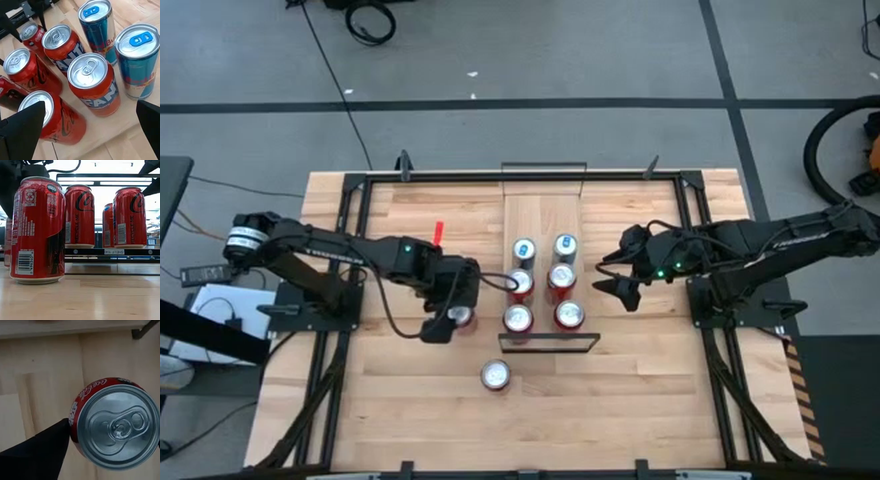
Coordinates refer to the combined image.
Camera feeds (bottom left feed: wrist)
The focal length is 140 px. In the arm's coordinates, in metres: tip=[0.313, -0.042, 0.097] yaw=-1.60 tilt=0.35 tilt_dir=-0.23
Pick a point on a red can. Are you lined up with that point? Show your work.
Red can: at (117, 424)
Where the gripper would land: (114, 426)
Offset right in the picture: about 0.000 m
Offset up in the picture: about 0.004 m
Picture right, in the arm's axes = (cos(yaw), sin(yaw)) = (cos(-1.60), sin(-1.60)) = (-0.029, -1.000)
Picture up, in the arm's axes = (-sin(yaw), cos(yaw)) = (1.000, -0.029)
Move = offset right * picture right + offset up * picture up = 0.000 * (-0.029, -1.000) + 0.004 * (1.000, -0.029) = (0.004, 0.000) m
New position = tip + move = (0.313, -0.042) + (0.004, 0.000) = (0.317, -0.042) m
Length of the move = sqrt(0.004^2 + 0.000^2) = 0.004 m
Lined up (within 0.02 m)? 0.004 < 0.02, so yes
